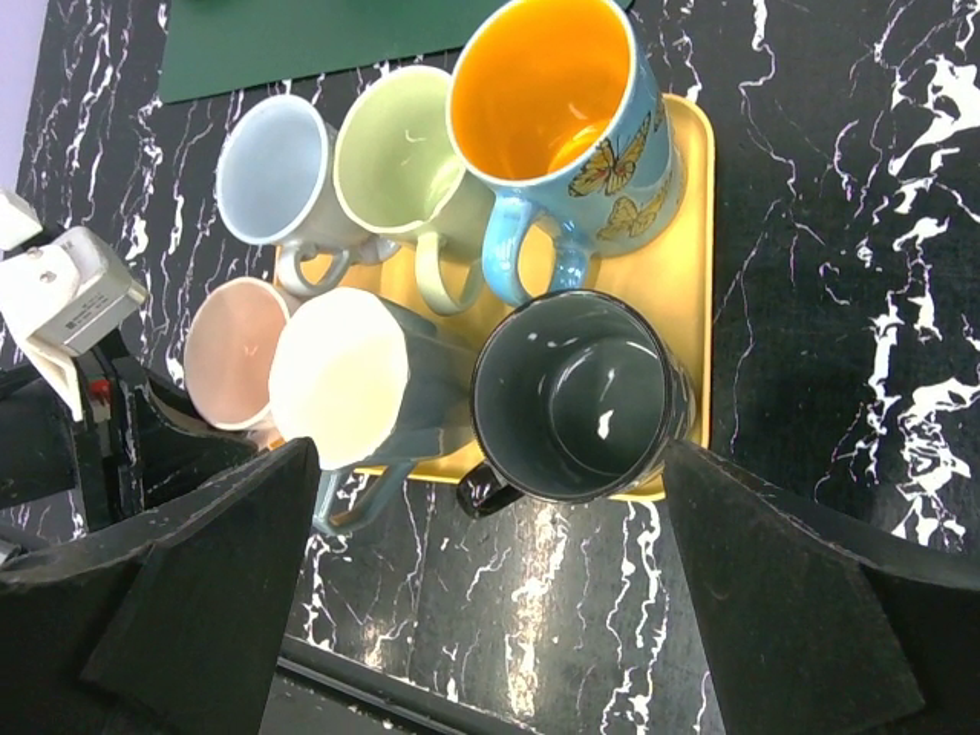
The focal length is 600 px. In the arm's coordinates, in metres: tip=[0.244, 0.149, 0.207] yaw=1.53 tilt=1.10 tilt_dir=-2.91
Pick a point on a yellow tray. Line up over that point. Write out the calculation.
Yellow tray: pixel (662, 279)
Spot straight below the gripper: (662, 463)
Error right in the image: about 0.007 m
Error up in the image: about 0.098 m
Image right, in the arm's axes = (cos(yaw), sin(yaw)) = (cos(1.53), sin(1.53)) = (0.041, 0.999)
Image up, in the arm's axes = (-sin(yaw), cos(yaw)) = (-0.999, 0.041)
Move = error right * image right + error up * image up = 0.007 * (0.041, 0.999) + 0.098 * (-0.999, 0.041) = (-0.098, 0.011) m
New position = tip + move = (0.244, 0.149) + (-0.098, 0.011) = (0.146, 0.160) m
Length of the move = sqrt((-0.098)^2 + 0.011^2) = 0.099 m
Lined up to begin with (within 0.02 m)? 0.099 >= 0.02, so no
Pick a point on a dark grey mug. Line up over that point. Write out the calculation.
Dark grey mug: pixel (579, 397)
Spot straight below the gripper: (662, 463)
Error right in the image: about -0.041 m
Error up in the image: about 0.036 m
Image right, in the arm's axes = (cos(yaw), sin(yaw)) = (cos(1.53), sin(1.53)) = (0.041, 0.999)
Image up, in the arm's axes = (-sin(yaw), cos(yaw)) = (-0.999, 0.041)
Move = error right * image right + error up * image up = -0.041 * (0.041, 0.999) + 0.036 * (-0.999, 0.041) = (-0.038, -0.039) m
New position = tip + move = (0.244, 0.149) + (-0.038, -0.039) = (0.206, 0.110) m
Length of the move = sqrt((-0.038)^2 + (-0.039)^2) = 0.054 m
Lined up to begin with (within 0.02 m)? 0.054 >= 0.02, so no
